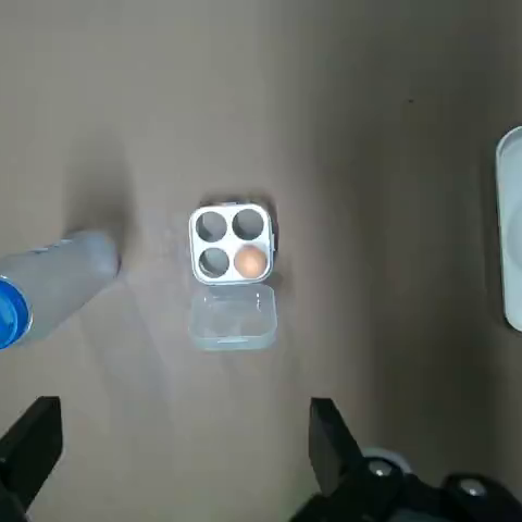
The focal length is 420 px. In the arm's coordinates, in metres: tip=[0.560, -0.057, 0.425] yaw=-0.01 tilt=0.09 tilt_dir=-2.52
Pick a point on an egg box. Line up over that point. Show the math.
Egg box: at (233, 243)
Going straight down, the gripper lands at: (232, 250)
Error right in the picture ≈ 0.001 m
Error up in the picture ≈ 0.009 m
Picture right, in the arm's axes = (cos(yaw), sin(yaw)) = (cos(-0.01), sin(-0.01)) = (1.000, -0.010)
Picture up, in the arm's axes = (-sin(yaw), cos(yaw)) = (0.010, 1.000)
Move = error right × picture right + error up × picture up = 0.001 × (1.000, -0.010) + 0.009 × (0.010, 1.000) = (0.001, 0.009) m
Goal = tip + move = (0.560, -0.057) + (0.001, 0.009) = (0.561, -0.048) m
Distance to move = √(0.001² + 0.009²) = 0.009 m
Lined up already (within 0.02 m)? 0.009 < 0.02, so yes
